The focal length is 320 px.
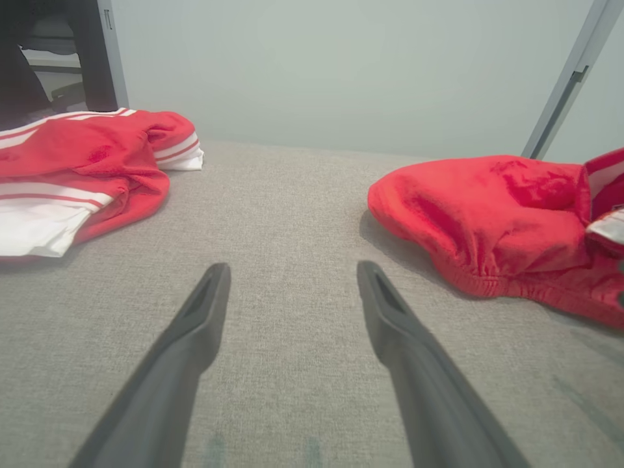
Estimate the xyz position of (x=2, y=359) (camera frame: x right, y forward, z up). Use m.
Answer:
(-0.176, 0.170, -0.072)

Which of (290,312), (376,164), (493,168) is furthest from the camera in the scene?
(376,164)

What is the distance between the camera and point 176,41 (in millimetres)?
622

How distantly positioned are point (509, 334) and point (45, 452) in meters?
0.277

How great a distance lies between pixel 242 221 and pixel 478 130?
0.698 metres

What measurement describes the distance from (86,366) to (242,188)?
0.208 m

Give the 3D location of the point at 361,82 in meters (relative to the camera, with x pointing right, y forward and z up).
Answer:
(0.104, 0.687, 0.326)

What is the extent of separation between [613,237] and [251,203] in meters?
0.269

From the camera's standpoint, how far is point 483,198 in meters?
0.248

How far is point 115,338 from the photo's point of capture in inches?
7.40

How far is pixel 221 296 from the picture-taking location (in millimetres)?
90

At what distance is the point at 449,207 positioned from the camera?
0.762 ft

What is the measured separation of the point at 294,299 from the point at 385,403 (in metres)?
0.083

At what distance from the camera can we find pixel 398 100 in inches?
28.06

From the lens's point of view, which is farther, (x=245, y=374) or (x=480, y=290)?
(x=480, y=290)

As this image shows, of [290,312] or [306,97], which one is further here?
[306,97]

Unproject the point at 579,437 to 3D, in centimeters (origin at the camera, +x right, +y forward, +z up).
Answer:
(15.1, 18.2, -11.5)

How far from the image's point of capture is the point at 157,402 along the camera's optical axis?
0.061 metres

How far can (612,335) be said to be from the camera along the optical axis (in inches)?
9.31

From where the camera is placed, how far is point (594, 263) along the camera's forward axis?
22.1 cm

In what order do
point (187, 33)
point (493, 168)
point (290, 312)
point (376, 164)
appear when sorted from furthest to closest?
1. point (187, 33)
2. point (376, 164)
3. point (493, 168)
4. point (290, 312)

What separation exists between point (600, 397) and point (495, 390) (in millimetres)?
70

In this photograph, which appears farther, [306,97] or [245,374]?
[306,97]
